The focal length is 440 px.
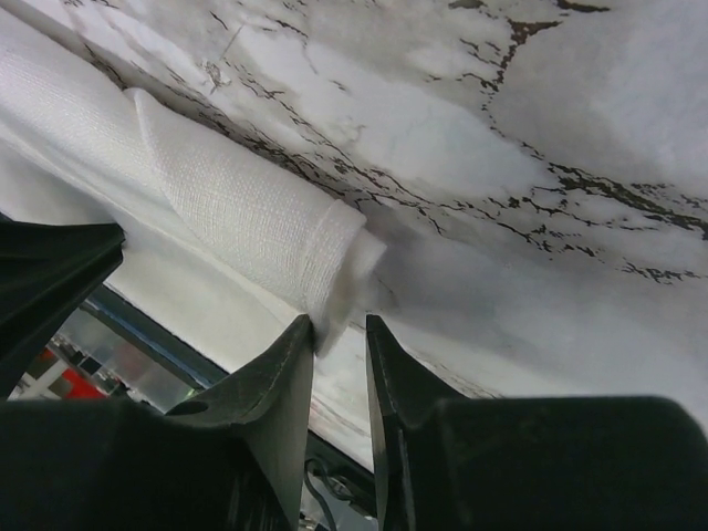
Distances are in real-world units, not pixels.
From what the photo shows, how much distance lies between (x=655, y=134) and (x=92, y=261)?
22.8cm

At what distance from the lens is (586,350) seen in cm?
11.5

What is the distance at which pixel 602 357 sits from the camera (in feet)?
0.374

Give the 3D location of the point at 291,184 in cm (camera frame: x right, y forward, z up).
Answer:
(-1.8, 12.1, 2.3)

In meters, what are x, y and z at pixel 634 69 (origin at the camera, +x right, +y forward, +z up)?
(0.043, 0.066, 0.030)

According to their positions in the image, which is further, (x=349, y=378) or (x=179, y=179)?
(x=349, y=378)

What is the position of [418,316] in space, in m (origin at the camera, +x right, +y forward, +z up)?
(0.021, 0.146, -0.016)

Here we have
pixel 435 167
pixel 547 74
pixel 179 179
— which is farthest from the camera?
pixel 179 179

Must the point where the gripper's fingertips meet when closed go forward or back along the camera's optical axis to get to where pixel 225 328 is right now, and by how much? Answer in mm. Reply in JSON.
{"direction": "forward", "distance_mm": 86}

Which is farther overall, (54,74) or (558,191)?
(54,74)

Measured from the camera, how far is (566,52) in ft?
0.226

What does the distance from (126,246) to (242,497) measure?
203mm

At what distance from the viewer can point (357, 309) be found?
0.532 feet

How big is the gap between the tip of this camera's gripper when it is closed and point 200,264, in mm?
85

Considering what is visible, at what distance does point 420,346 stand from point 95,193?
15.7cm

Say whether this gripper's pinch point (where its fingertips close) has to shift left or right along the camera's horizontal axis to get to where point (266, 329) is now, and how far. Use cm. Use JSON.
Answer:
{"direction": "left", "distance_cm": 3.7}

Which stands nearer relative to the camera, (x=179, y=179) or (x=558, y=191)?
(x=558, y=191)

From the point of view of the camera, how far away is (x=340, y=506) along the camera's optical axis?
393 millimetres

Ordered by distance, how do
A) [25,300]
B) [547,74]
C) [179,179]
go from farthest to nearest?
[25,300], [179,179], [547,74]

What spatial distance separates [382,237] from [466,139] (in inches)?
1.70

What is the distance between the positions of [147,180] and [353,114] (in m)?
0.077

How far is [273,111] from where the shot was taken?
4.41 inches

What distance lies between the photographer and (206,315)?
0.239m

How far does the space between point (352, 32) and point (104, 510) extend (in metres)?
0.086

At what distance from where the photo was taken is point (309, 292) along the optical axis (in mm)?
129

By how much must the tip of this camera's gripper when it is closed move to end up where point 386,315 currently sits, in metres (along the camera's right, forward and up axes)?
(0.017, 0.007, 0.002)

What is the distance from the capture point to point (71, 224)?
0.237 m
